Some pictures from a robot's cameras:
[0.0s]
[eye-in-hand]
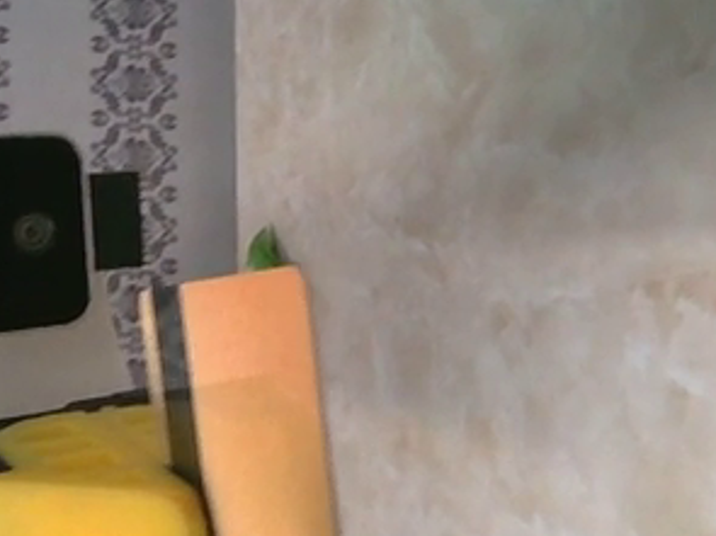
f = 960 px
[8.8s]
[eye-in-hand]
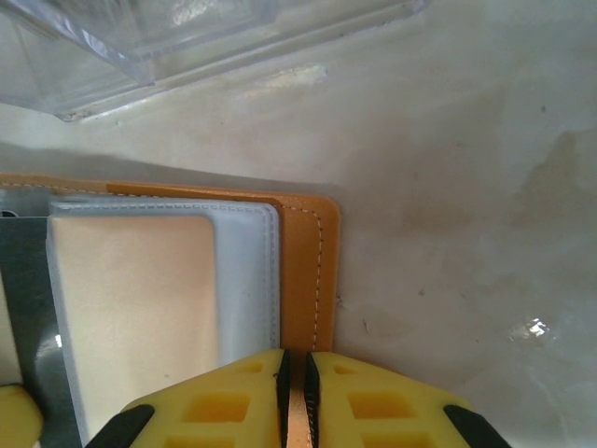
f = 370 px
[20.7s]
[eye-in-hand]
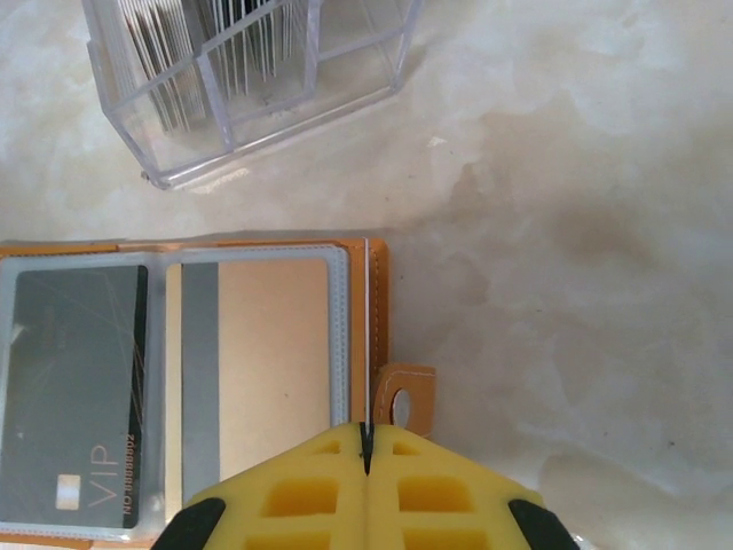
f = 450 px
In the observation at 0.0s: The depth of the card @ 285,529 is 124mm.
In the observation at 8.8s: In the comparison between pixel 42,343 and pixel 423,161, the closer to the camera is pixel 423,161.
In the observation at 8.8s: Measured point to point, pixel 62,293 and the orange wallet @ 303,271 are 62mm apart.
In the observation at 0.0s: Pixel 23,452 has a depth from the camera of 151mm.
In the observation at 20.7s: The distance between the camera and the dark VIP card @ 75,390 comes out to 154mm.
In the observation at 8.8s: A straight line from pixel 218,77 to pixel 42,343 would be 84mm long.
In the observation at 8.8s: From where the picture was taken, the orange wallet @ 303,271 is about 84mm away.
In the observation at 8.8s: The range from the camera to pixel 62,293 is 93mm.
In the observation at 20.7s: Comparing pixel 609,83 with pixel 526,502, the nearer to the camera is pixel 526,502.
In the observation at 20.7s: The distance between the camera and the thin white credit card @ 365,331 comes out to 134mm.
